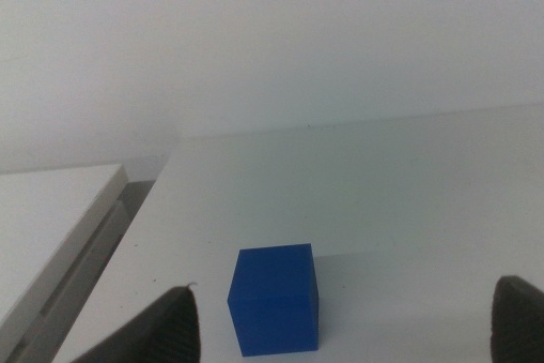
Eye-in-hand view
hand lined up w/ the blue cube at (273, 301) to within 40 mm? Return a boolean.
False
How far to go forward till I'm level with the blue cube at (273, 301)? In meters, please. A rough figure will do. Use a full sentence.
Projected onto the approach axis, the distance from the fingertips to the blue cube at (273, 301) comes to 0.15 m.
